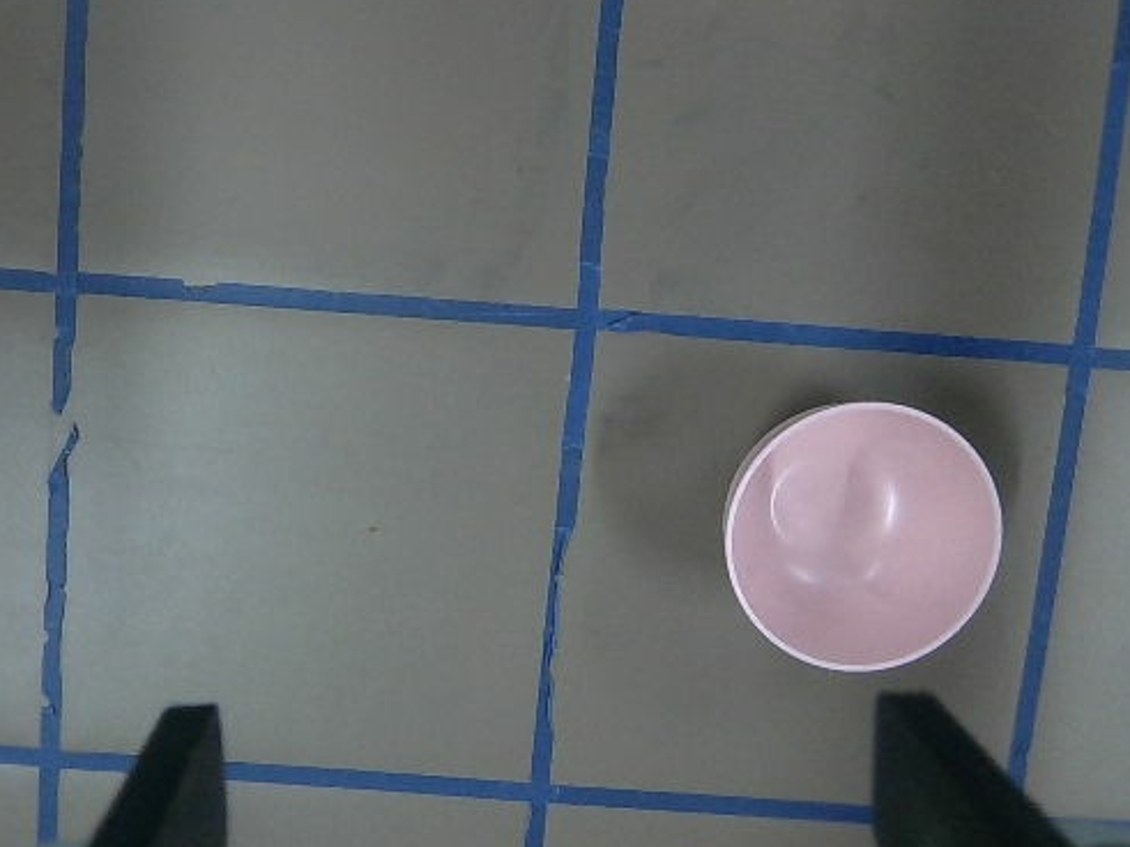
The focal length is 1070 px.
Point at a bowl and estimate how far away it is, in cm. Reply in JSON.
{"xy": [864, 507], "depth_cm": 51.0}
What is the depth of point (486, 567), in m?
0.516
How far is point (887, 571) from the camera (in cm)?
50.8
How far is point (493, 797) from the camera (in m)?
0.530
